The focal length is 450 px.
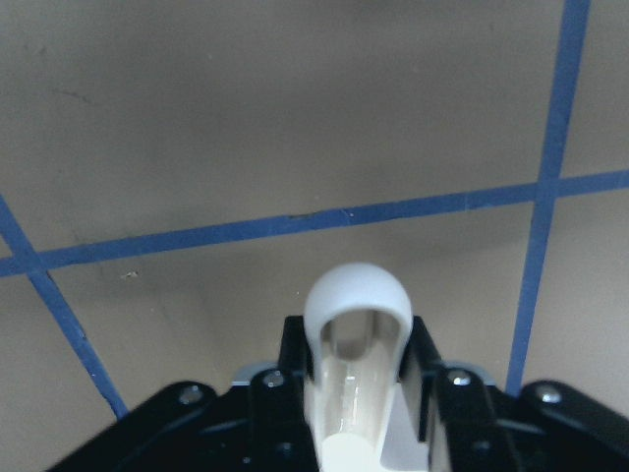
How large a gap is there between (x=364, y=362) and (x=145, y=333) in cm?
12.3

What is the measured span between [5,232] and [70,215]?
0.099ft

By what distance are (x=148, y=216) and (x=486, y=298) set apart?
0.551 ft

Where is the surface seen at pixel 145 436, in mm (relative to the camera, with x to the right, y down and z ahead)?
(-33, 39, 88)

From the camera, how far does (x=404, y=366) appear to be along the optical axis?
14.1 cm

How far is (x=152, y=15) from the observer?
15.7 cm

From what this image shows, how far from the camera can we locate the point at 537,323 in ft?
0.80

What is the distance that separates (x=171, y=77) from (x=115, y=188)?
0.175ft

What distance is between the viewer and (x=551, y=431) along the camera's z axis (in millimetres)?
98

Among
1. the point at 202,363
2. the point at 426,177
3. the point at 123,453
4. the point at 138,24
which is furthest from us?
the point at 202,363

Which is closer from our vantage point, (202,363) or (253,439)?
(253,439)

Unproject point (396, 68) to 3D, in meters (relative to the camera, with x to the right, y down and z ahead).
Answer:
(0.029, -0.063, 0.172)

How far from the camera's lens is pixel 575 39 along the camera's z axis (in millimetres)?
171

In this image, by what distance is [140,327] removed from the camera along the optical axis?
0.742ft

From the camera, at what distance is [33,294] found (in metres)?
0.21

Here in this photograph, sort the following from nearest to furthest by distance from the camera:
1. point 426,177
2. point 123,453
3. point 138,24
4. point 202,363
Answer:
point 123,453
point 138,24
point 426,177
point 202,363

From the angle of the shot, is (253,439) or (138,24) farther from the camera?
(138,24)

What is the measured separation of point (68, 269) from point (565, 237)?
233 millimetres

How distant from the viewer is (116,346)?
0.23 meters

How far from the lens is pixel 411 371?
0.13 metres

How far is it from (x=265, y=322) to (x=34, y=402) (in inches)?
5.45

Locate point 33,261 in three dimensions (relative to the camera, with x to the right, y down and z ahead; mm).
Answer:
(-127, 12, 203)

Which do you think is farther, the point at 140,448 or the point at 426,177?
the point at 426,177
